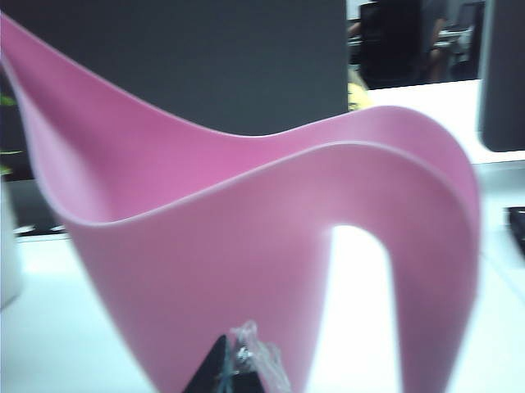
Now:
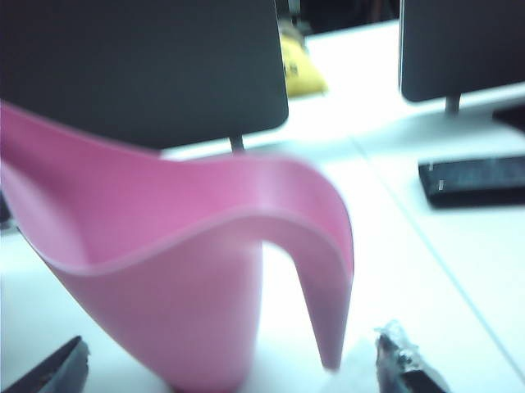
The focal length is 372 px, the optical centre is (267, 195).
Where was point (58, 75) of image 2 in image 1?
[124, 82]
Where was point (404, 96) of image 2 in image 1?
[483, 142]
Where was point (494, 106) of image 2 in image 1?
out of view
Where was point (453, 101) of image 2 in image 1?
out of view
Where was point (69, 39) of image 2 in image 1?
[141, 47]
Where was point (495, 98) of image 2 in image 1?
out of view
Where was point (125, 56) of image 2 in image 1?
[192, 69]
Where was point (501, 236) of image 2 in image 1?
out of view
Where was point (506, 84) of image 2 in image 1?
out of view
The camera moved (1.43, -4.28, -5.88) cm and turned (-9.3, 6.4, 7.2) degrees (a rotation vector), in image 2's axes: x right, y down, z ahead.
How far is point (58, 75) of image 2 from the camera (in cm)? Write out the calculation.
Same point in image 1: (124, 82)
Lens distortion: small
With the camera's turn undone = (124, 82) rotated by (9.3, -6.4, -7.2) degrees = (44, 28)
Disparity in y = 28 - 75 = -47 px
Pixels from centre = 28 - 195 = -167 px
Depth = (focal length × move down - pixels from centre × move ahead) / disparity = (372 × (-4.28) - (-167) × (-5.88)) / (-47) = (-1592.16 - 981.96) / (-47) = -2574.12 / (-47) = 54.8 cm
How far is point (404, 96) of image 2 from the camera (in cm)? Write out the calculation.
Same point in image 1: (483, 142)
Lens distortion: small
With the camera's turn undone = (483, 142) rotated by (9.3, -6.4, -7.2) degrees = (426, 59)
Disparity in y = 59 - 96 = -37 px
Pixels from centre = 59 - 195 = -136 px
Depth = (focal length × move down - pixels from centre × move ahead) / disparity = (372 × (-4.28) - (-136) × (-5.88)) / (-37) = (-1592.16 - 799.68) / (-37) = -2391.84 / (-37) = 64.6 cm
